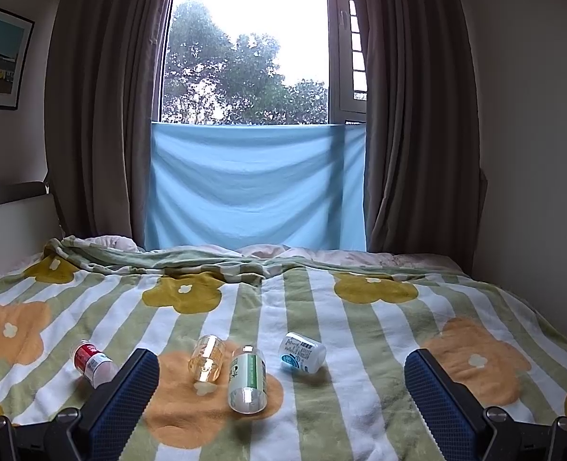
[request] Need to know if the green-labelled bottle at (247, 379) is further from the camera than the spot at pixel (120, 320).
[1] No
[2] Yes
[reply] 1
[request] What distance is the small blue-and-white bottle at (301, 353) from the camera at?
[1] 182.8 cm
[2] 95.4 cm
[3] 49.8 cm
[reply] 3
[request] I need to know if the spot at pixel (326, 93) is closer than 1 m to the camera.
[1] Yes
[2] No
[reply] 2
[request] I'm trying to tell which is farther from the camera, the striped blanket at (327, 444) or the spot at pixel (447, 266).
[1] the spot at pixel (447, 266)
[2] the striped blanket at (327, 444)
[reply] 1
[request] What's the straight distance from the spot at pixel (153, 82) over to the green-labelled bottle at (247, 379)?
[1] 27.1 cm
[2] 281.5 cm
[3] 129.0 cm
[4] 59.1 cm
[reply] 3
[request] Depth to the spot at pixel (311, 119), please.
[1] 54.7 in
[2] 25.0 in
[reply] 1
